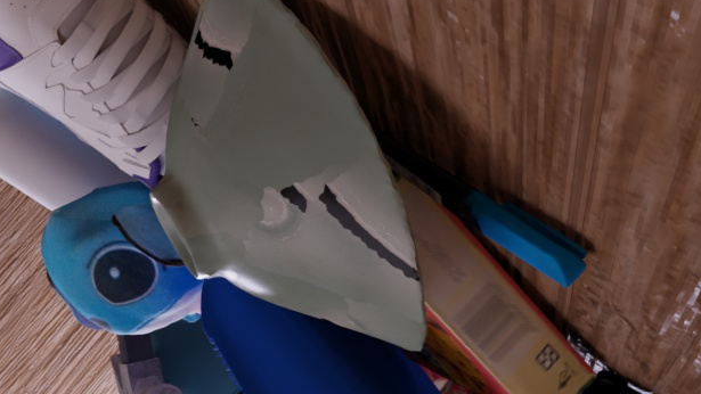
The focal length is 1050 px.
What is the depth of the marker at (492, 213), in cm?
40.6
